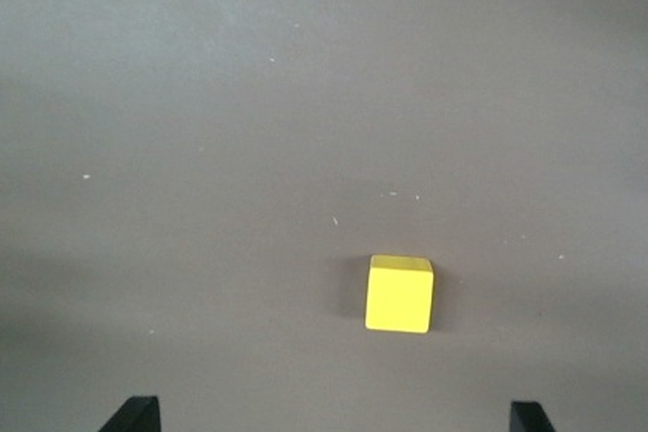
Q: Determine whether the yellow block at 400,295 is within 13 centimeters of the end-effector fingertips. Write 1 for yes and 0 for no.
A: 0
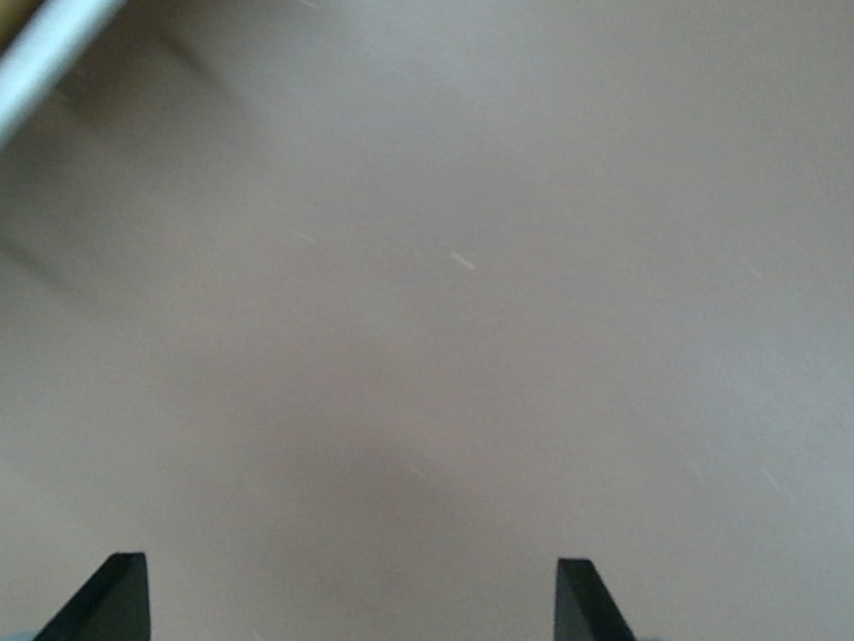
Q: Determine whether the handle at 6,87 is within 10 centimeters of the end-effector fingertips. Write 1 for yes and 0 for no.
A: 0
